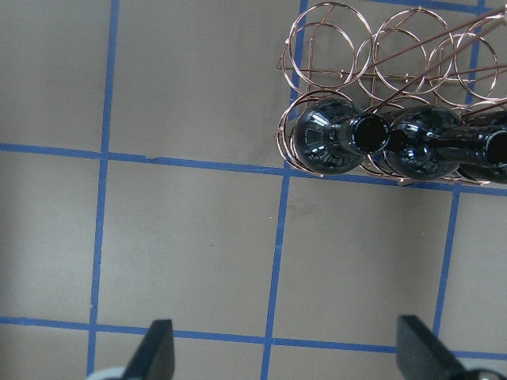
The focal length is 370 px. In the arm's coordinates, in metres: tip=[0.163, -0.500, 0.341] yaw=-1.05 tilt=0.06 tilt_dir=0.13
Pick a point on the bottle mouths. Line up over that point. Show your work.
Bottle mouths: at (370, 133)
Spot straight below the gripper: (259, 223)
Gap right in the picture: about 0.068 m
Gap up in the picture: about 0.092 m
Picture right, in the arm's axes = (cos(yaw), sin(yaw)) = (cos(-1.05), sin(-1.05)) = (0.498, -0.867)
Picture up, in the arm's axes = (-sin(yaw), cos(yaw)) = (0.867, 0.498)
Move = gap right * picture right + gap up * picture up = 0.068 * (0.498, -0.867) + 0.092 * (0.867, 0.498) = (0.114, -0.013) m
Target = tip + move = (0.163, -0.500) + (0.114, -0.013) = (0.277, -0.513) m
Length of the move = sqrt(0.114^2 + (-0.013)^2) = 0.115 m
Lined up already (within 0.02 m)? 0.115 >= 0.02, so no
